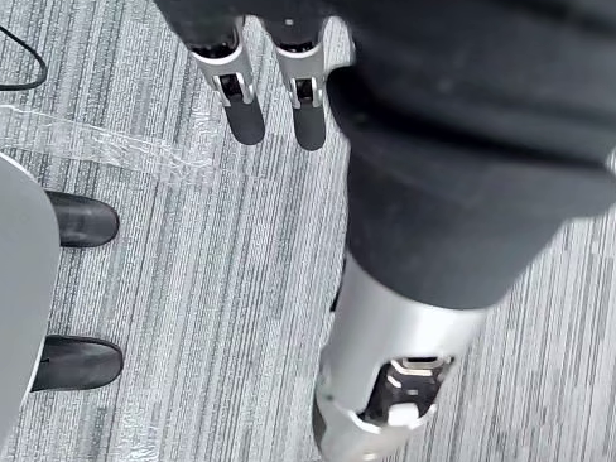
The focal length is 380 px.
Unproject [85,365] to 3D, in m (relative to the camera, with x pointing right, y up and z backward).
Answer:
(-0.282, -0.171, -0.537)

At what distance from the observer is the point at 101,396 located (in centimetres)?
56.2

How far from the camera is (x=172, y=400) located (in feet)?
1.962

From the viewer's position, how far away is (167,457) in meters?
0.601

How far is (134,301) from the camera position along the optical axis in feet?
1.859

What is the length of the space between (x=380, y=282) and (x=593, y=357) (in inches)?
54.73

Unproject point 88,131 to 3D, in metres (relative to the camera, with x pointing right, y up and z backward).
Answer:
(-0.281, 0.130, -0.528)

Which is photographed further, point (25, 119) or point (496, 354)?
point (496, 354)

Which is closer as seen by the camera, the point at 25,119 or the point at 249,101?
the point at 249,101

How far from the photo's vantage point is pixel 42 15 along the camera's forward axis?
49.8 centimetres

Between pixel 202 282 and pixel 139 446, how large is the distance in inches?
9.47

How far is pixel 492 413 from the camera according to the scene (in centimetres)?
89.4

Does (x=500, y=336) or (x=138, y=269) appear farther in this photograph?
(x=500, y=336)

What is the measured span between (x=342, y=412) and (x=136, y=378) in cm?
57.5

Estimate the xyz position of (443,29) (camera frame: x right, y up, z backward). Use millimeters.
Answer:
(14, 21, -37)

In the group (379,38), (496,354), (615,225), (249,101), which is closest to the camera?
(379,38)

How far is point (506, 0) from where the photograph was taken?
34 mm

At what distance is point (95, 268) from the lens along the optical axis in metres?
0.546

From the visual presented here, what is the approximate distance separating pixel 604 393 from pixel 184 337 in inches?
50.37

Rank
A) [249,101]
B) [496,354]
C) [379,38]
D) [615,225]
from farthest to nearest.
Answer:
1. [615,225]
2. [496,354]
3. [249,101]
4. [379,38]

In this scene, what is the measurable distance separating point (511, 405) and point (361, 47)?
1.115 metres

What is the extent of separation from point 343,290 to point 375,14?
0.046m

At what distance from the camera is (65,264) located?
53.4cm
